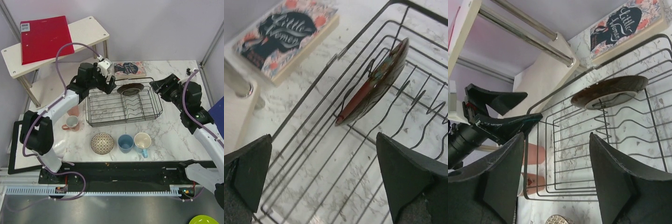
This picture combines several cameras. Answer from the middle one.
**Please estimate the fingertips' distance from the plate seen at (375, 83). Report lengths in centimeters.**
Looks like 10.0 cm.

